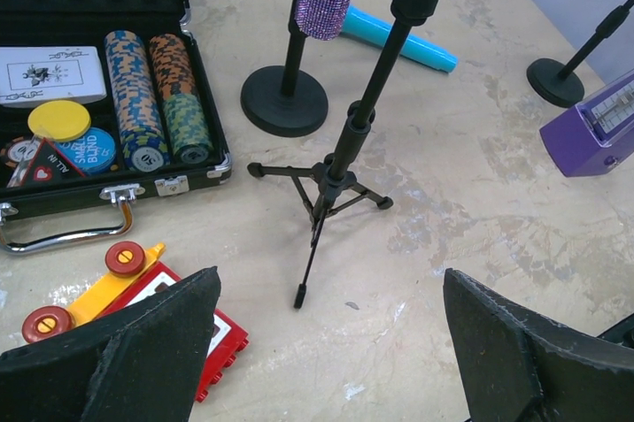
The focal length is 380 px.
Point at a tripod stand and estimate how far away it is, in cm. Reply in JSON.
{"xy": [328, 182], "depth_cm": 33.1}
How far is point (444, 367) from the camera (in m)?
0.38
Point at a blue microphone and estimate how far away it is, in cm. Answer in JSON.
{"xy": [366, 27], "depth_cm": 56.5}
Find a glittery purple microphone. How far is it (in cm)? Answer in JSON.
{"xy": [323, 26], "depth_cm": 28.8}
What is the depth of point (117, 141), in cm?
38.5
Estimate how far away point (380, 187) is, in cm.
46.6
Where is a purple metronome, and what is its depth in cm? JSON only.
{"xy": [603, 129], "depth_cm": 52.8}
